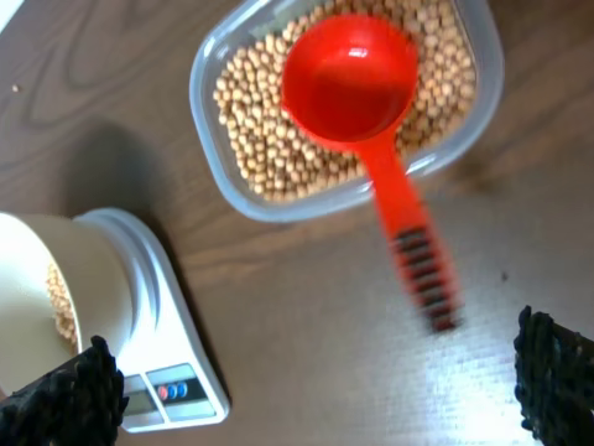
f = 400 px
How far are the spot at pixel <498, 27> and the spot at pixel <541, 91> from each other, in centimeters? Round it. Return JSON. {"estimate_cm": 4}
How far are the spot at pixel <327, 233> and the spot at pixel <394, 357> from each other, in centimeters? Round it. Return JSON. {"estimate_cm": 10}
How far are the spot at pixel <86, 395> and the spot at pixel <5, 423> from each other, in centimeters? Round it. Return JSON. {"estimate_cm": 2}
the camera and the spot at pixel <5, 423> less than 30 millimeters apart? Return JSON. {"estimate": false}
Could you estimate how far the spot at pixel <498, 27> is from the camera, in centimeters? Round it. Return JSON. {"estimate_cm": 22}
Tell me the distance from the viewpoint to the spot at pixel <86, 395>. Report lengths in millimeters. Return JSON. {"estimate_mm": 85}
